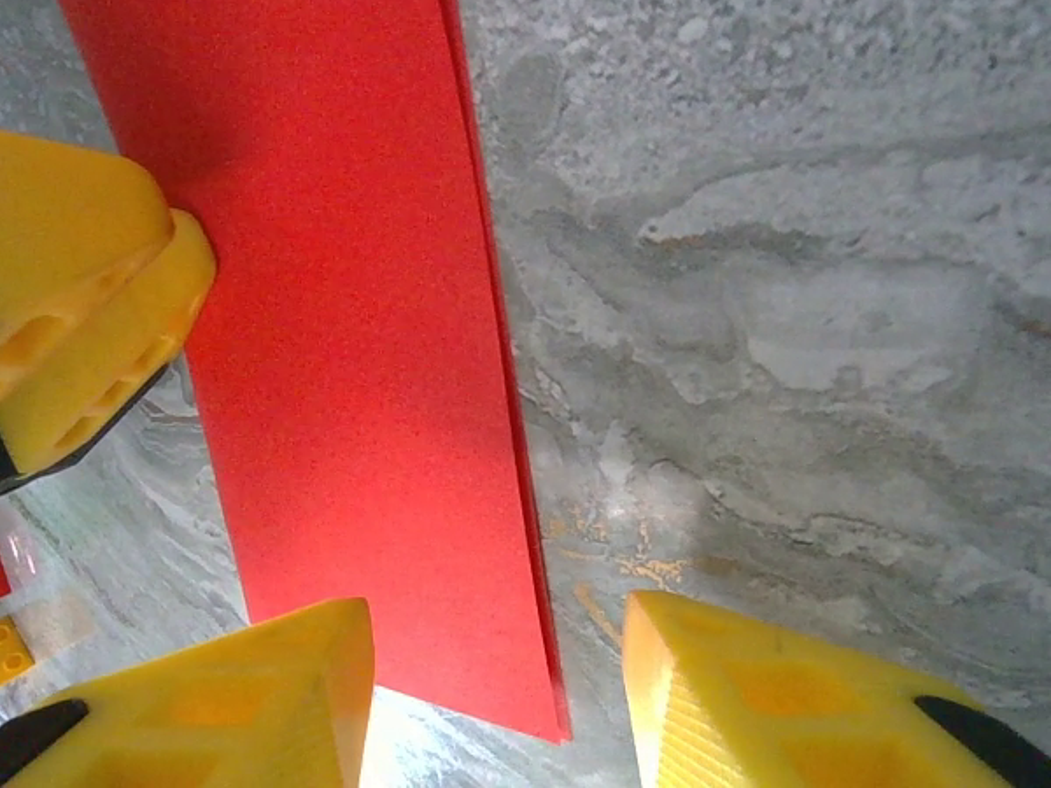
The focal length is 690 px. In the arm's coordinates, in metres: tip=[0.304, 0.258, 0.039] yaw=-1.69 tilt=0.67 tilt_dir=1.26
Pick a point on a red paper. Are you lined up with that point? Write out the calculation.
Red paper: at (286, 86)
Spot straight below the gripper: (587, 549)
Error right in the picture ≈ -0.059 m
Error up in the picture ≈ 0.073 m
Picture right, in the arm's axes = (cos(yaw), sin(yaw)) = (cos(-1.69), sin(-1.69)) = (-0.119, -0.993)
Picture up, in the arm's axes = (-sin(yaw), cos(yaw)) = (0.993, -0.119)
Move = error right * picture right + error up * picture up = -0.059 * (-0.119, -0.993) + 0.073 * (0.993, -0.119) = (0.080, 0.050) m
Goal = tip + move = (0.304, 0.258) + (0.080, 0.050) = (0.384, 0.308) m
Length of the move = sqrt(0.080^2 + 0.050^2) = 0.094 m
Lined up (within 0.02 m)? 0.094 >= 0.02, so no
